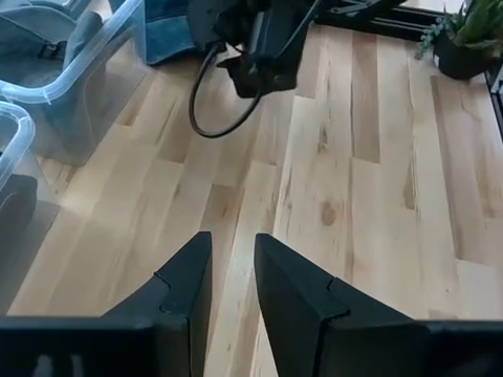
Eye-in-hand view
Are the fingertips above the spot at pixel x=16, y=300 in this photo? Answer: yes
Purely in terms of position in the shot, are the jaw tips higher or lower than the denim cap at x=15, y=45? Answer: lower
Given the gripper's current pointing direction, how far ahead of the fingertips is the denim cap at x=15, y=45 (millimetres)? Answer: 358
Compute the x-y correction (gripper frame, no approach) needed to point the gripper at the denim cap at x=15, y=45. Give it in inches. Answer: left 9.9; up 3.3
